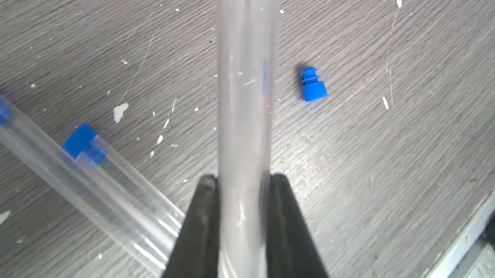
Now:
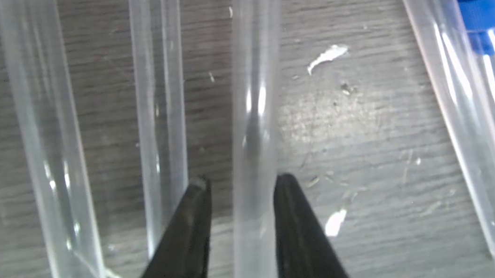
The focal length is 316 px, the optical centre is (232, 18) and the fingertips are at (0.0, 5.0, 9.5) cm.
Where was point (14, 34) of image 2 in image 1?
out of view
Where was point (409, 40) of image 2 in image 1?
[49, 185]
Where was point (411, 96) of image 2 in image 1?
[71, 216]
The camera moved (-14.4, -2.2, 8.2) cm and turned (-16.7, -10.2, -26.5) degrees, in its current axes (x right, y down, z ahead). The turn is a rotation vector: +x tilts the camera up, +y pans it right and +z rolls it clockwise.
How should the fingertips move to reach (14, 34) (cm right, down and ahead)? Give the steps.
In image 1: out of view, so can't triangulate
Depth by eye ≈ 10.0 cm
Right of the camera = (x - centre x) · depth / focal length = (14 - 232) · 10.0 / 316 = -6.9 cm
Down from the camera = (y - centre y) · depth / focal length = (34 - 18) · 10.0 / 316 = 0.5 cm
From the fingertips = (right, down, depth) - fingertips = (-6.9, 0.5, 10.0) - (0.0, 5.0, 9.5) = (-6.9, -4.5, 0.5) cm
Between the fingers? no
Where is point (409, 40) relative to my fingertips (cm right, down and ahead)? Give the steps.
In image 1: (49, 185)
Lens distortion: small
Corrected for the turn = (49, 185) rotated by (16.7, 10.2, 26.5) degrees = (99, 4)
Parallax in x = 99 - 409 = -310 px
Pixels from centre = 99 - 232 = -133 px
Depth = (focal length · move right - pixels from centre · move ahead) / parallax = (316 · (-14.4) - (-133) · 8.2) / (-310) = (-4550.4 - (-1090.6)) / (-310) = -3459.8 / (-310) = 11.2 cm
Right of the camera = (x - centre x) · depth / focal length = (409 - 232) · 11.2 / 316 = 6.3 cm
Down from the camera = (y - centre y) · depth / focal length = (40 - 18) · 11.2 / 316 = 0.8 cm
From the fingertips = (right, down, depth) - fingertips = (6.3, 0.8, 11.2) - (0.0, 5.0, 9.5) = (6.3, -4.2, 1.7) cm
Between the fingers? no
